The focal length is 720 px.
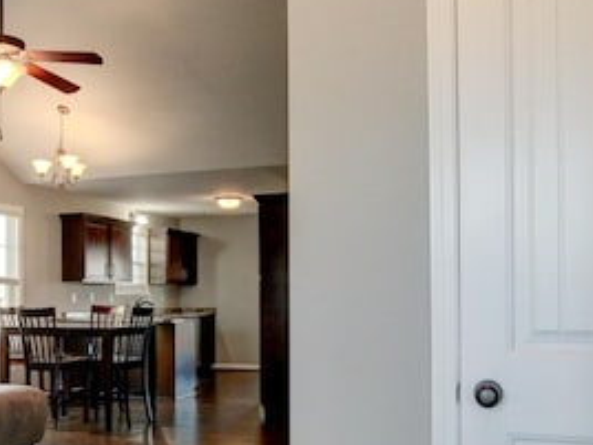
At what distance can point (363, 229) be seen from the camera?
180cm

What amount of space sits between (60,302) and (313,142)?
6805 mm

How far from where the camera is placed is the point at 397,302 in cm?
177

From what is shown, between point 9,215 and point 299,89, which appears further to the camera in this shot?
point 9,215

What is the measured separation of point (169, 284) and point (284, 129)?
4791 millimetres

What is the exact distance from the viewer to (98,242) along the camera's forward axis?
8.32m

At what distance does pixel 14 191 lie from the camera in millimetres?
7280

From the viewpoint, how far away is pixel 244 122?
6.38 metres

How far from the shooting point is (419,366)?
1.73 meters

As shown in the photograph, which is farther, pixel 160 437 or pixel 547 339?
pixel 160 437

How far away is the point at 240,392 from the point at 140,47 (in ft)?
13.9

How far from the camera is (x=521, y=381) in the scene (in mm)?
1666

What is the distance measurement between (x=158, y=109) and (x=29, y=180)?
1.97m

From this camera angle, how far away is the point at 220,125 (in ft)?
21.1

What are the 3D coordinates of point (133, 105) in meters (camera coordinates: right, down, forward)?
(-1.42, -1.00, 6.27)

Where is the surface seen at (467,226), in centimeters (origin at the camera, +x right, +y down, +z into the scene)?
(39, 2, 173)

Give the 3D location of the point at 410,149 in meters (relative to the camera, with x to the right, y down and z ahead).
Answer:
(0.26, -0.17, 1.79)

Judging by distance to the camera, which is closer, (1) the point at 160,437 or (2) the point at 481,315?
(2) the point at 481,315

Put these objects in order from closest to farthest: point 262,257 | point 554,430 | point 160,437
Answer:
1. point 554,430
2. point 160,437
3. point 262,257

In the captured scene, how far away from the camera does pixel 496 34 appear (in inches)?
69.0

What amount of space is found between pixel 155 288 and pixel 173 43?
5.44m

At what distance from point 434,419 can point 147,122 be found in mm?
5237

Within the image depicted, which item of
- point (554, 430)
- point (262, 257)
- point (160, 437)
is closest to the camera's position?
point (554, 430)
